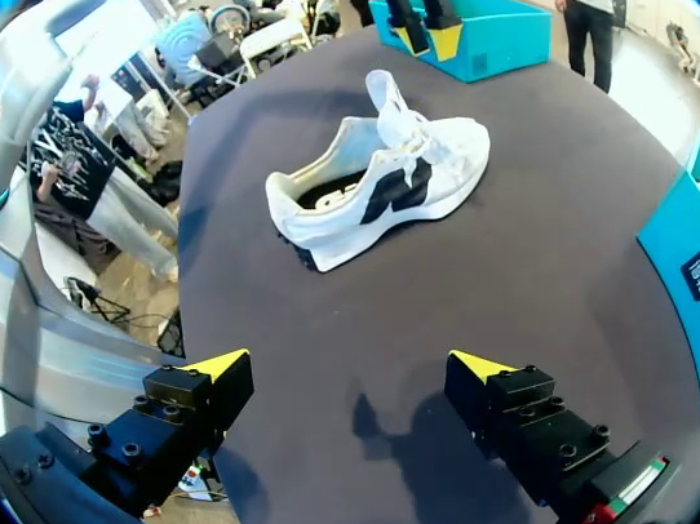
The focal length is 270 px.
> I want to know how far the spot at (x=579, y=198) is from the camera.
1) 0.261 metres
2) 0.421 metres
1)
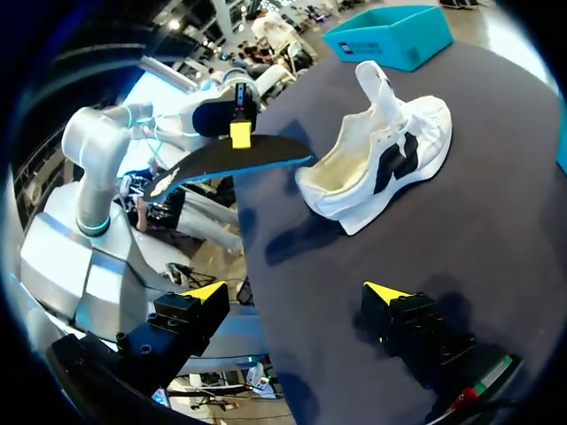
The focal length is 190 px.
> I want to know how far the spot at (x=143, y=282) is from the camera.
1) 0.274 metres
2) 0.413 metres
2)
